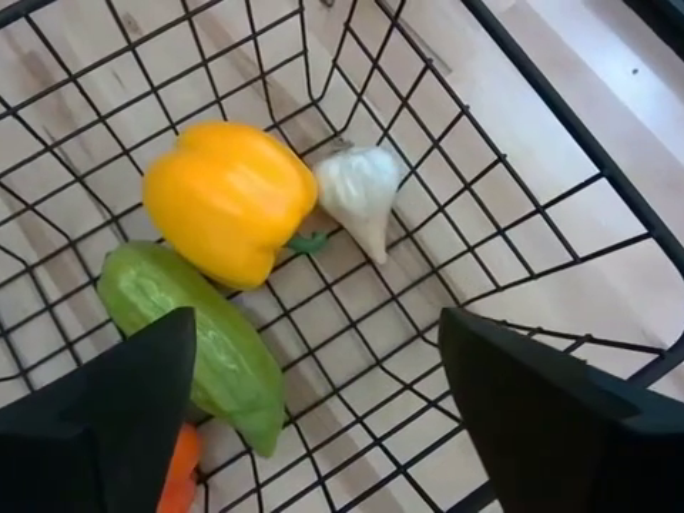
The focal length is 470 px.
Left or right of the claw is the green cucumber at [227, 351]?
left

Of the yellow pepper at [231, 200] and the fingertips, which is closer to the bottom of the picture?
the fingertips

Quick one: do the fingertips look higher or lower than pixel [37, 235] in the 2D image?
lower

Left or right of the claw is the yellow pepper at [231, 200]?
left

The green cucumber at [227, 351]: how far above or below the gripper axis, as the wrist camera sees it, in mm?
down 62 mm

